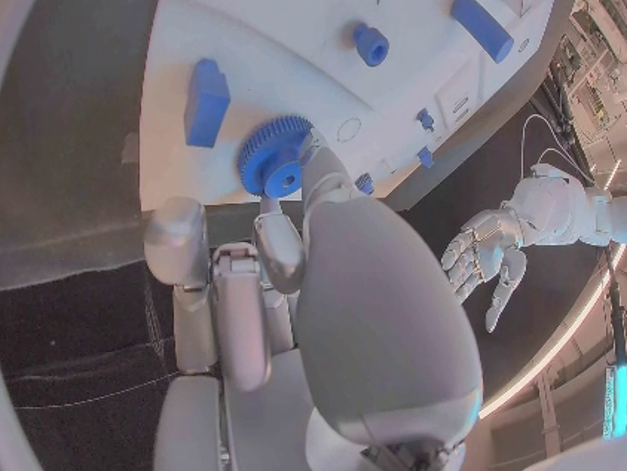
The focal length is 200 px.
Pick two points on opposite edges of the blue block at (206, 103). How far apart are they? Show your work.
Actual size ≈ 3.0 cm
Edge pixels: (201, 145), (213, 60)
Size in pixels = √((213 − 201)² + (145 − 60)²) = 86 px
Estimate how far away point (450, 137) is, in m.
0.317
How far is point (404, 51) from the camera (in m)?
0.102
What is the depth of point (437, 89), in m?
0.170
